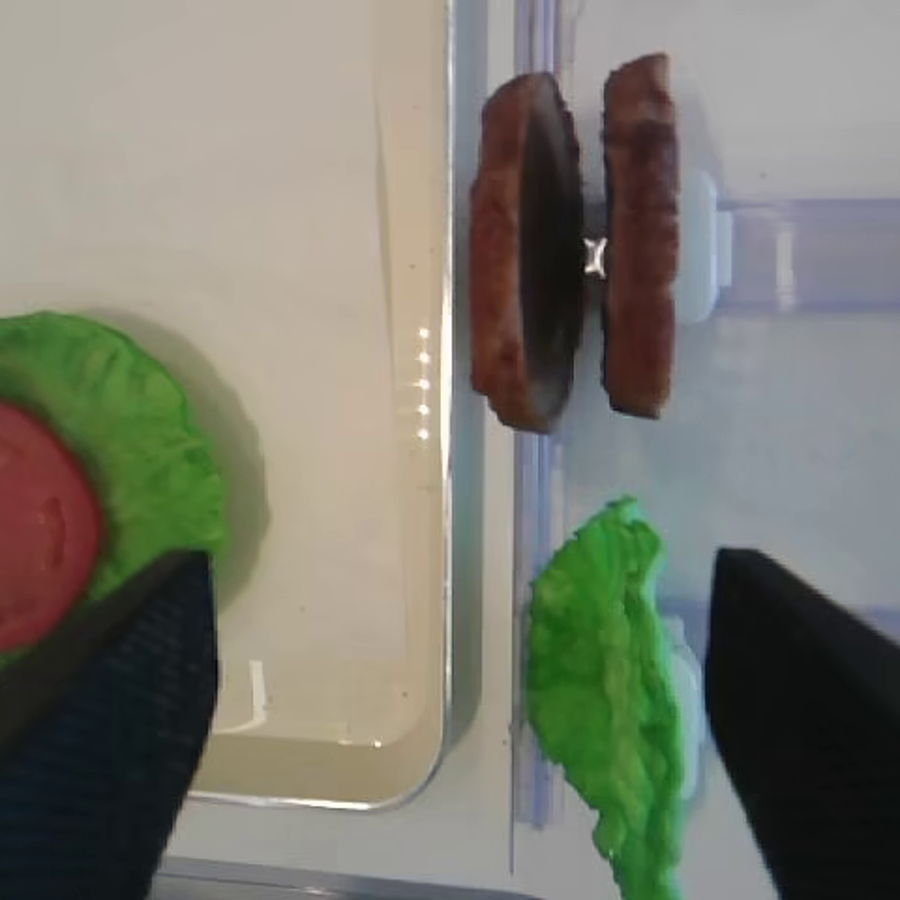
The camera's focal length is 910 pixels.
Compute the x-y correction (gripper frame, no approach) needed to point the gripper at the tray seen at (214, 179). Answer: 7.9 cm left / 3.2 cm up
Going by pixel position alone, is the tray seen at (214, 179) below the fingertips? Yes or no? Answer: no
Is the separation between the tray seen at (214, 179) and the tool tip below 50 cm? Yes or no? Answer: yes
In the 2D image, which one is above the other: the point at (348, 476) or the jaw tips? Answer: the point at (348, 476)
